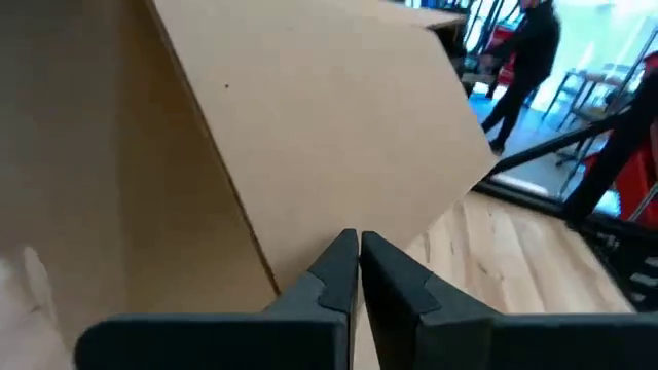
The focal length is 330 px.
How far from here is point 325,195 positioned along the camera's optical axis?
11.8 cm

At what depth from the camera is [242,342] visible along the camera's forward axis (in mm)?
35

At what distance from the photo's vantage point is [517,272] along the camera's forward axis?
47.1 cm

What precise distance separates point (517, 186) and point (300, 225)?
815mm

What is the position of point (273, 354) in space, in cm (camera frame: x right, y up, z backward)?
(-0.6, -1.8, -3.5)

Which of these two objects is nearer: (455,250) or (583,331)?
(583,331)

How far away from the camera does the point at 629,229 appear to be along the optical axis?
2.400 ft

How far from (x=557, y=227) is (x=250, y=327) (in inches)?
30.55

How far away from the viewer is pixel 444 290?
0.067m

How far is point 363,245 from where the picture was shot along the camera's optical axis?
3.78 inches

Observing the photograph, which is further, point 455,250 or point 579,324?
point 455,250

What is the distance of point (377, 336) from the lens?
8.4 cm

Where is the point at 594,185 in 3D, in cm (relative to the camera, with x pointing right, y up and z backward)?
(56.5, 0.6, -70.7)

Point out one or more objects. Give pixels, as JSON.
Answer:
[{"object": "person", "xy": [528, 51]}]

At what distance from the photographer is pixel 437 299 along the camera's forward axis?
0.205ft

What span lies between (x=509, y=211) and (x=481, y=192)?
8.1cm

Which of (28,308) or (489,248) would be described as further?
(489,248)

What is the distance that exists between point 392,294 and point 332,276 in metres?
0.013
